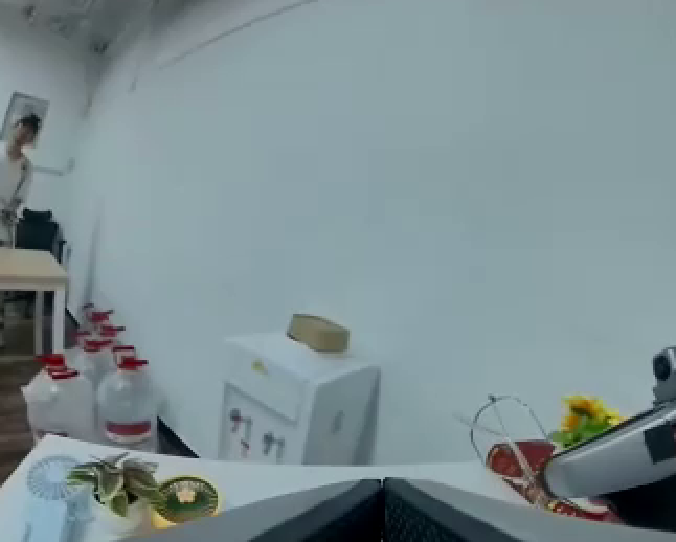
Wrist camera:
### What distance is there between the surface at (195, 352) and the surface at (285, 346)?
84.3 centimeters

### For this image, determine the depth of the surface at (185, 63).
187.3 centimeters

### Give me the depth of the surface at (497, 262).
71.4 centimeters

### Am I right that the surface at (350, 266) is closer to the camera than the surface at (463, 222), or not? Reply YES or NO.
NO

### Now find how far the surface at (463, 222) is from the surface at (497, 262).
13.6 centimeters

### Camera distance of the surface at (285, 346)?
74.6 centimeters

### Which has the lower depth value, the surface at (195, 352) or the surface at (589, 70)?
The surface at (589, 70)

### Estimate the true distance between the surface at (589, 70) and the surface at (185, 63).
220.1 centimeters

